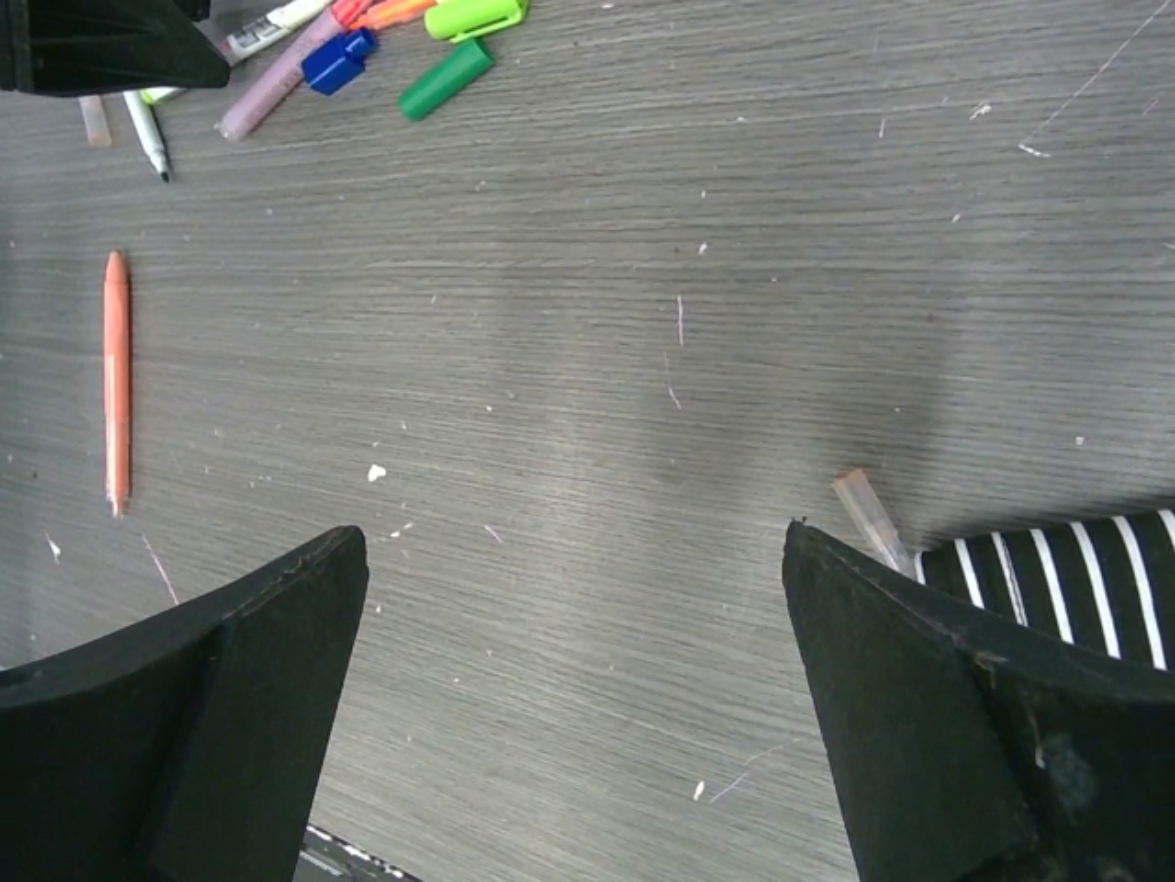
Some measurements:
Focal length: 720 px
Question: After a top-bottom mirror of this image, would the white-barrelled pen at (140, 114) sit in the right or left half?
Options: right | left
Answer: left

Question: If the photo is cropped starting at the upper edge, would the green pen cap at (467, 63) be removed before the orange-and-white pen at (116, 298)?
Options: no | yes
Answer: yes

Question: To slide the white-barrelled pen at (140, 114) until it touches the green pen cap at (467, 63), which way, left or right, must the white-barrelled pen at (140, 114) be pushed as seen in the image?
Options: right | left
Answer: right

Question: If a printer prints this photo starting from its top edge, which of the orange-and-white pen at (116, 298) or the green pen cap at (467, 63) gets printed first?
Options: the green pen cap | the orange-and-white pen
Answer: the green pen cap

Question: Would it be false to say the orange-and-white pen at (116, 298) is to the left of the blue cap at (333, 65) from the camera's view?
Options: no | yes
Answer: no

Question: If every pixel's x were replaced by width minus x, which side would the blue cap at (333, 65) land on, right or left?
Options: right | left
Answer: right

